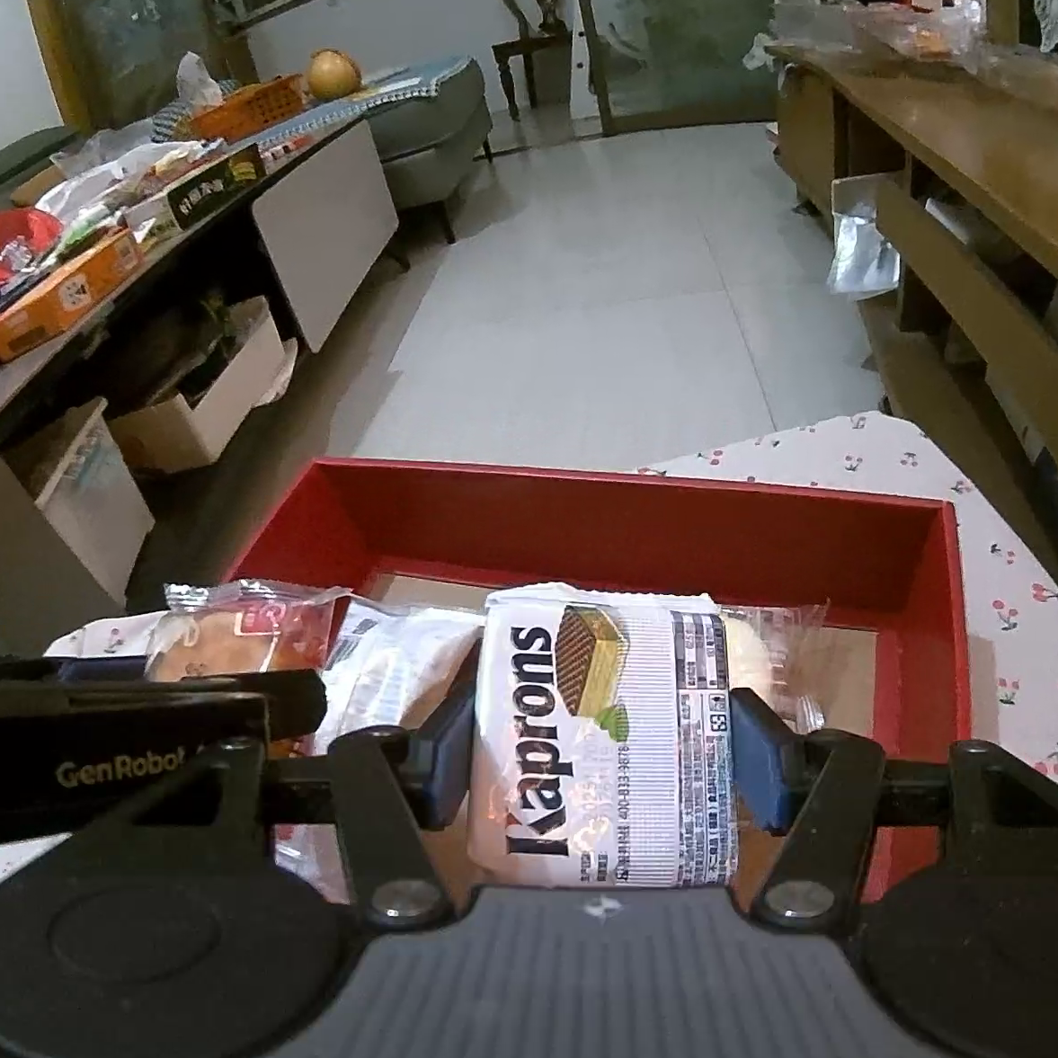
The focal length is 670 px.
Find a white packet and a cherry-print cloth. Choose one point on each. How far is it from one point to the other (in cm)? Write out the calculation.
White packet: pixel (602, 697), depth ≈ 12.9 cm
Cherry-print cloth: pixel (1052, 700), depth ≈ 23.4 cm
Difference across the image ≈ 19.6 cm
Depth difference = 23.4 - 12.9 = 10.5 cm
Distance = sqrt(difference across the image^2 + depth difference^2) = sqrt(19.6^2 + 10.5^2) = 22.2 cm
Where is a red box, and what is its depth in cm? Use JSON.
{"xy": [352, 522], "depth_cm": 32.7}
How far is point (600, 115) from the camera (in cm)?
230.6
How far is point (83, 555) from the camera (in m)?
0.512
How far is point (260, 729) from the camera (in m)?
0.119
